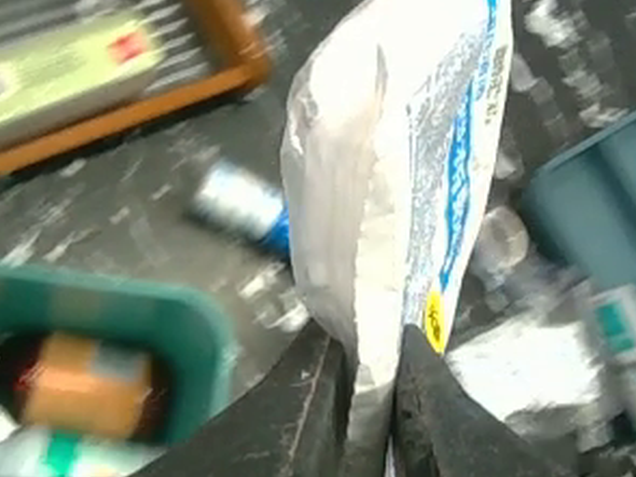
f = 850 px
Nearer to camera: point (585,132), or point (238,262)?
point (238,262)
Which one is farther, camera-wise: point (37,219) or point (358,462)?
point (37,219)
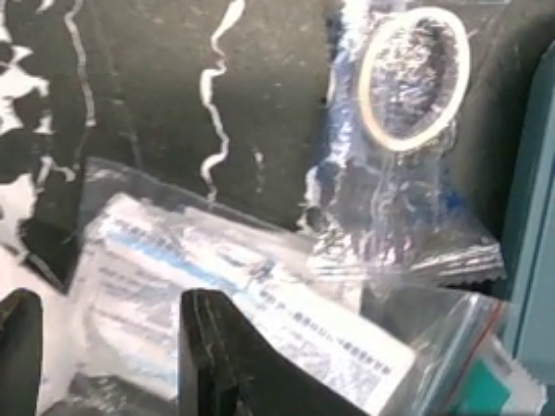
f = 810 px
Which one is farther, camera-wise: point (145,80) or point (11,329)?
point (145,80)
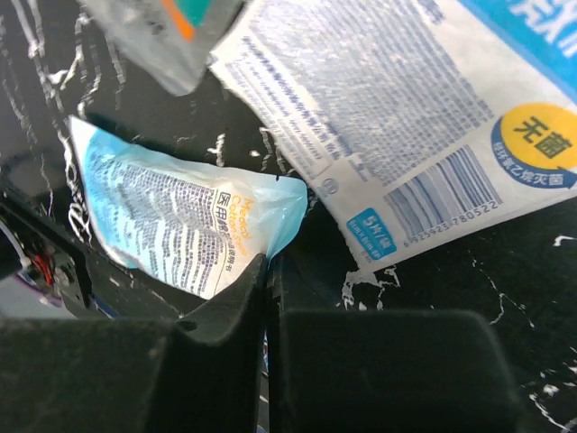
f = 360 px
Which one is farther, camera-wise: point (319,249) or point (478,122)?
point (319,249)
